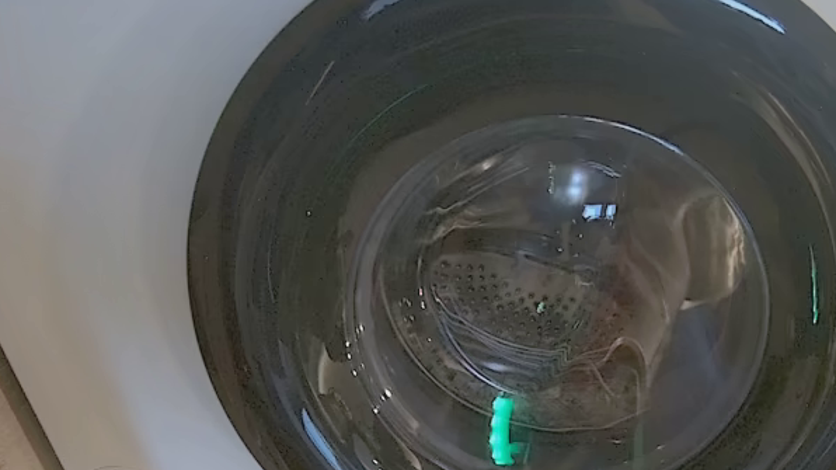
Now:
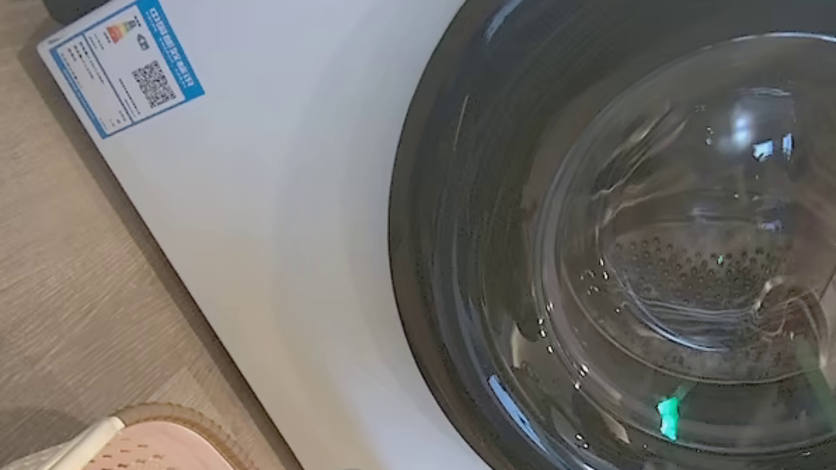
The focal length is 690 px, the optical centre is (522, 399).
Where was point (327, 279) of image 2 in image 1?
[111, 238]
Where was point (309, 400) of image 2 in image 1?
[65, 363]
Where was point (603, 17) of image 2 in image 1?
[462, 55]
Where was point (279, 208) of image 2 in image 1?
[67, 147]
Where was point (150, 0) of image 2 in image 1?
out of view
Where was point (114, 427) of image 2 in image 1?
out of view
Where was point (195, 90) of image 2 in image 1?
out of view
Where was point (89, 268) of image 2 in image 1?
out of view
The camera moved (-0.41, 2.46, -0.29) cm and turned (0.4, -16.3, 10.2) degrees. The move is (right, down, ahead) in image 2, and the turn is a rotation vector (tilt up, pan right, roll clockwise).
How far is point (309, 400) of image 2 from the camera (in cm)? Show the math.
In image 1: (65, 363)
Lens distortion: small
Corrected for the turn = (65, 363) rotated by (-0.4, 16.3, -10.2) degrees = (308, 427)
Disparity in y = 427 - 400 = 27 px
Pixels from centre = 427 - 399 = 28 px
Depth = (focal length * move down - pixels from centre * move ahead) / disparity = (690 * 2.46 - 28 * (-0.29)) / 27 = (1697.4 - (-8.12)) / 27 = 1705.52 / 27 = 63.2 cm
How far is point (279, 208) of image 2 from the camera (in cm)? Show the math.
In image 1: (67, 147)
Lens distortion: too large to triangulate
Depth by eye ~ 51.2 cm
